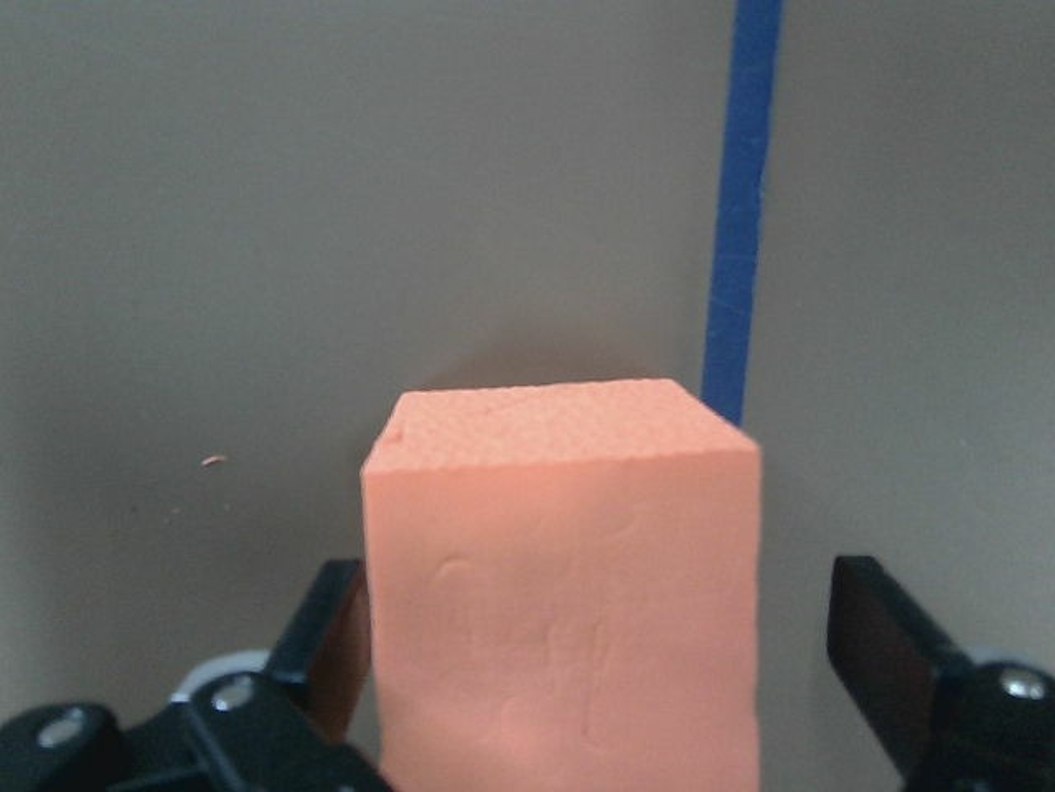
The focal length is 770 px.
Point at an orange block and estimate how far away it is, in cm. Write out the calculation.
Location: (562, 532)
Opposite edges: (370, 585), (755, 585)
Apparent size = 755 − 370 = 385 px
Real size ≈ 5.6 cm
Depth = focal length × real size / apparent size = 770 × 5.6 / 385 = 11.2 cm
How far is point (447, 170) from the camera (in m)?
0.158
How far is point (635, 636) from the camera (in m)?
0.114
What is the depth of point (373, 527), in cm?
10.8
